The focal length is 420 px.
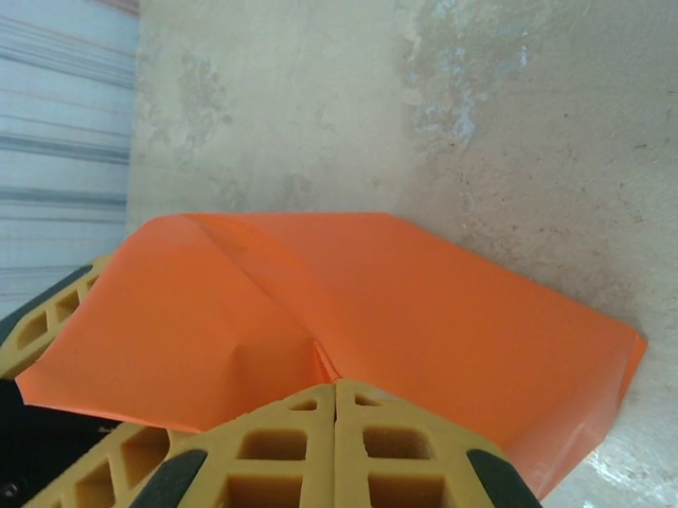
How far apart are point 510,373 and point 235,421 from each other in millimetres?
95

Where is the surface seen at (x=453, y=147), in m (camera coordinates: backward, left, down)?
(-0.240, -0.068, -0.060)

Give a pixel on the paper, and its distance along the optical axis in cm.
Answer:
[424, 307], 15.8 cm

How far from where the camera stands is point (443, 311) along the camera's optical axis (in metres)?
0.159

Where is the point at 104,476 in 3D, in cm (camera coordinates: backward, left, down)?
(-8.8, 4.9, 4.8)

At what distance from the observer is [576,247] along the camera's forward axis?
7.71 inches

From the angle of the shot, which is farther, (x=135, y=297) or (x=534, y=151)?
(x=534, y=151)

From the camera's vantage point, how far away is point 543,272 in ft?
0.678

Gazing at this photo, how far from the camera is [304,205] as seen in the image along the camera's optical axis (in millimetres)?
335

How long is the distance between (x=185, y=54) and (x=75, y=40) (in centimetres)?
22.2

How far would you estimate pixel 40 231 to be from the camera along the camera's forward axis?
1.986ft

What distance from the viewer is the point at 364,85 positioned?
287 mm

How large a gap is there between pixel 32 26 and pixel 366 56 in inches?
20.26

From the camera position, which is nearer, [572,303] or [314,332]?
[314,332]

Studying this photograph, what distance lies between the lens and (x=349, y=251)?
0.606 feet

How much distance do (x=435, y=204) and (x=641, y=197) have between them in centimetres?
10.2

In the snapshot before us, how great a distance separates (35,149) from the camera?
0.576 metres
